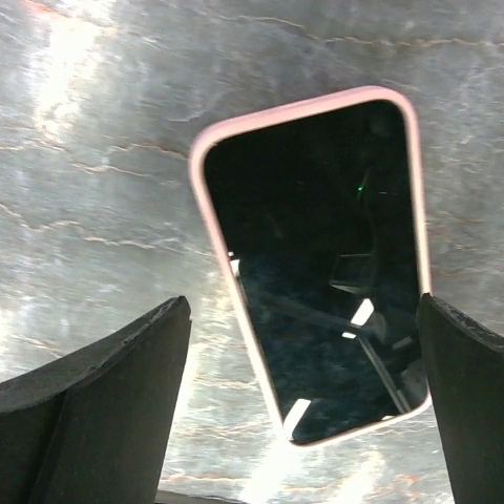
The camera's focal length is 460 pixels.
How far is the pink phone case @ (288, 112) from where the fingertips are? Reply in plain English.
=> Distance from the fingertips to the pink phone case @ (288, 112): 6.5 cm.
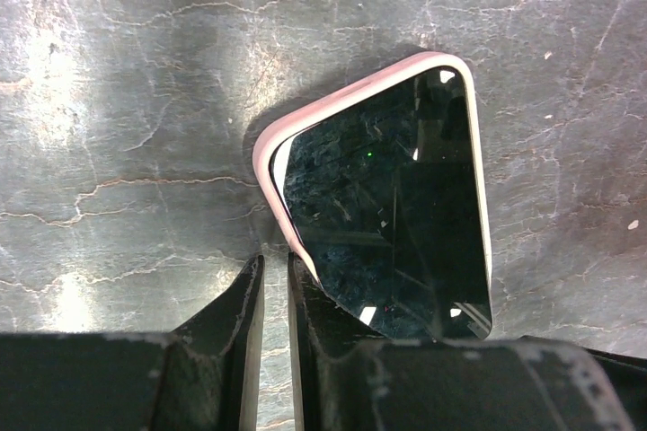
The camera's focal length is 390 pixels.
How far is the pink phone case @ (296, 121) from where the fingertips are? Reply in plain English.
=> Distance from the fingertips to the pink phone case @ (296, 121): 5.6 cm.
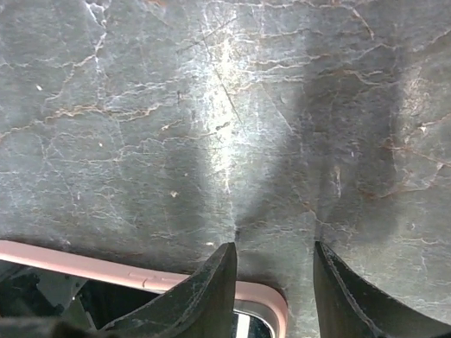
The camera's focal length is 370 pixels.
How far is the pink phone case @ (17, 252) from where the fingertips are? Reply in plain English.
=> Distance from the fingertips to the pink phone case @ (17, 252): 12.2 cm.
